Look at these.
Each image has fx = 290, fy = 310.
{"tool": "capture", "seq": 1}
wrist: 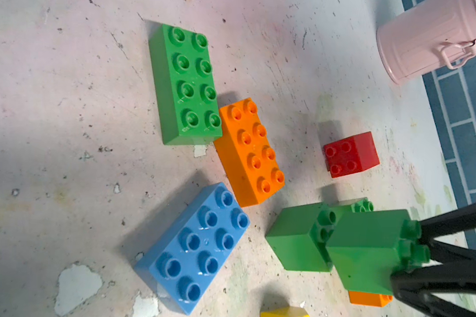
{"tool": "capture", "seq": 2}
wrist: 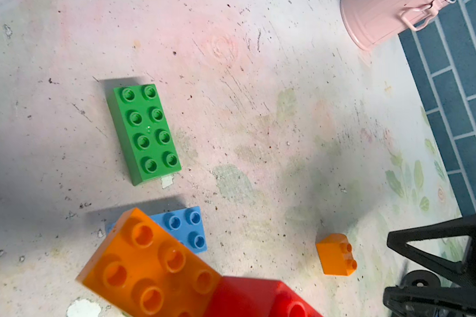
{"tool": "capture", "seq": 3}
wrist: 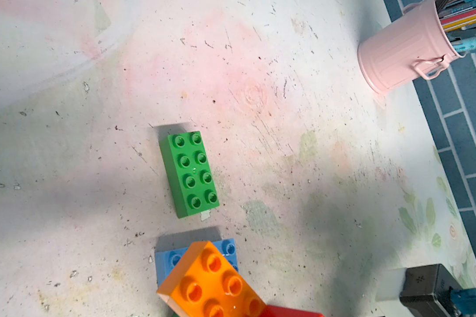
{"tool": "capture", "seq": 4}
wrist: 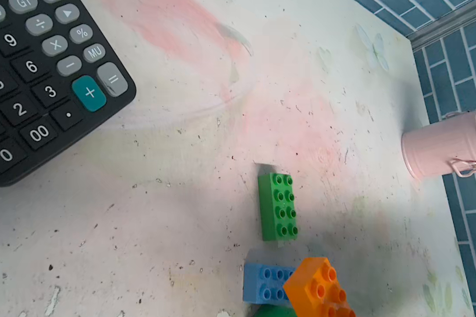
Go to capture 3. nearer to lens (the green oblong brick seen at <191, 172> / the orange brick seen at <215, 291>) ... the orange brick
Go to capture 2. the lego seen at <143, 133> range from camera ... 20.6 centimeters
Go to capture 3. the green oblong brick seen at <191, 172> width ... 3.6 centimeters
